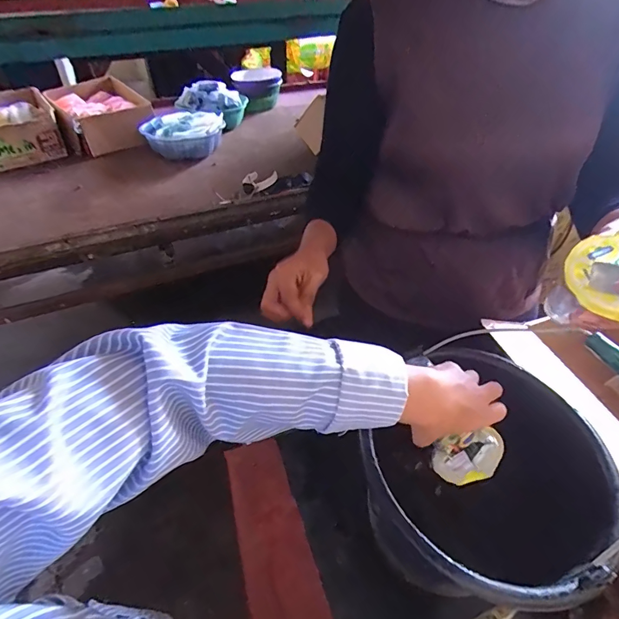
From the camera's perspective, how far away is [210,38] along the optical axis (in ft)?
2.828

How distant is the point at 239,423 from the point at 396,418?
118 mm

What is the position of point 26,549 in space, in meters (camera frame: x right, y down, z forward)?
(-0.144, 0.122, 0.207)

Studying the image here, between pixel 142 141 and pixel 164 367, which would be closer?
pixel 164 367

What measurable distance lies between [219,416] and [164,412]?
4.6 cm

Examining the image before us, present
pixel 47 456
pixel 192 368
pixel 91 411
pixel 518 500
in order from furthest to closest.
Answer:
pixel 518 500 → pixel 192 368 → pixel 91 411 → pixel 47 456

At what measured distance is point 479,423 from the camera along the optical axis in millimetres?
363

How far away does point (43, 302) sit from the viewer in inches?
39.23

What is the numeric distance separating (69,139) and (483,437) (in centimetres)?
138.8

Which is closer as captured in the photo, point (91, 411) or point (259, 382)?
point (91, 411)

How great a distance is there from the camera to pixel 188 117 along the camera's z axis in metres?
1.345

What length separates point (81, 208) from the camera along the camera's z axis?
109.6 centimetres

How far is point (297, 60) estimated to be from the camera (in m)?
2.103

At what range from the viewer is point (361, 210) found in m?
0.691

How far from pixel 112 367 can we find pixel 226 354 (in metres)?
0.071

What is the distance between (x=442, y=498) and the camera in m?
0.616

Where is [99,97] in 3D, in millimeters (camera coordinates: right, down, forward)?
(-729, -736, 1408)

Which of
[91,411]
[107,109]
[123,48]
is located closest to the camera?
[91,411]

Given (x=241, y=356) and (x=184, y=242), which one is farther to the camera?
(x=184, y=242)

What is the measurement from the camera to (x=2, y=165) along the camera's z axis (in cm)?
121.2

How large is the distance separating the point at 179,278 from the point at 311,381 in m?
0.905

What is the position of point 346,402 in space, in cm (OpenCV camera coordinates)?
(2.7, 6.9, 29.9)

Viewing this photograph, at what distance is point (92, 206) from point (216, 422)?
3.455 feet
